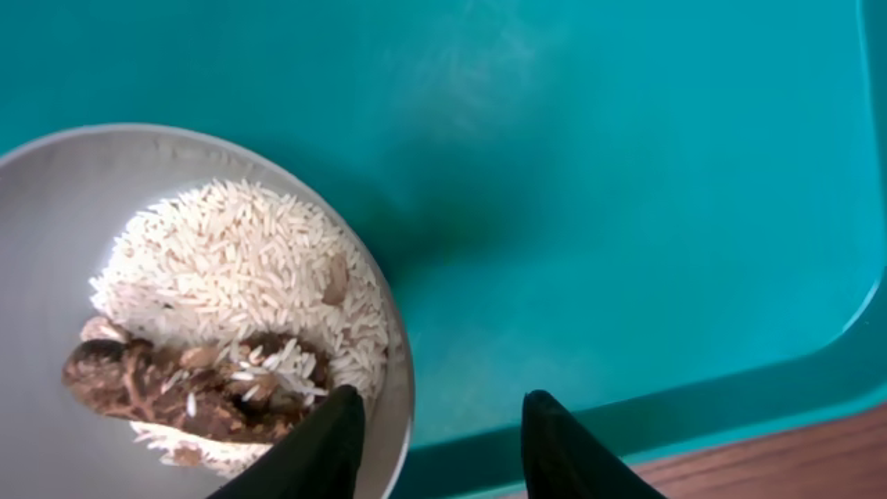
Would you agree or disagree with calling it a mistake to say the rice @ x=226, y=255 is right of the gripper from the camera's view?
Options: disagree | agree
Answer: agree
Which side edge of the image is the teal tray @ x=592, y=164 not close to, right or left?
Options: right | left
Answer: left
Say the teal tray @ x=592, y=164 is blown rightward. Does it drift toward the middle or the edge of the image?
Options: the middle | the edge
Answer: the edge
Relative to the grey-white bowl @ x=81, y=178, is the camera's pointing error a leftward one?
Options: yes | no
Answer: no
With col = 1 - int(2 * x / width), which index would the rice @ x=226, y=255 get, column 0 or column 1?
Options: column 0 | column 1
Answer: column 1
